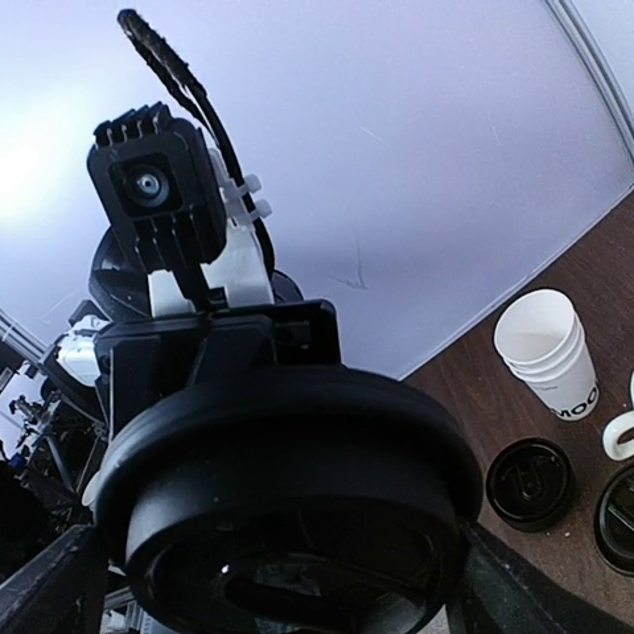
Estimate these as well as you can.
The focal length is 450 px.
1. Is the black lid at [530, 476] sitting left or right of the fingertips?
Right, as far as I can tell.
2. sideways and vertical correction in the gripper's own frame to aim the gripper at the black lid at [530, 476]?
The gripper should go 26.1 centimetres to the right and 21.5 centimetres down.
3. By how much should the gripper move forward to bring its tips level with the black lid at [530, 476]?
Approximately 22.0 centimetres.
